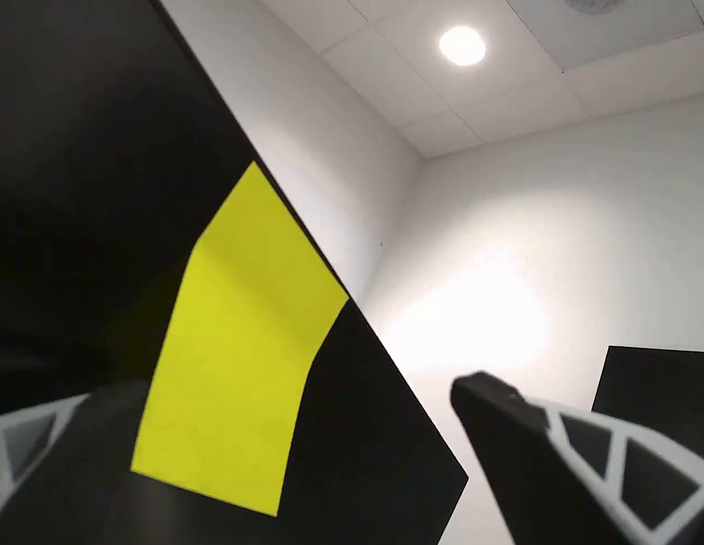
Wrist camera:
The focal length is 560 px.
foreground pick, the surface at (x=247, y=0) vs the surface at (x=502, y=329):
The surface at (x=502, y=329).
line length the surface at (x=390, y=232) to the surface at (x=247, y=0):
1.43 meters.
the surface at (x=670, y=184) observed depth:
1.91 meters.
sensor-to-surface at (x=390, y=232) distance:
3.09 meters.
closest between the surface at (x=529, y=172) and the surface at (x=702, y=394):
The surface at (x=702, y=394).
the surface at (x=423, y=170) distance from the surface at (x=529, y=172):
0.81 meters.
the surface at (x=423, y=170) depth (from camera):
3.22 meters.
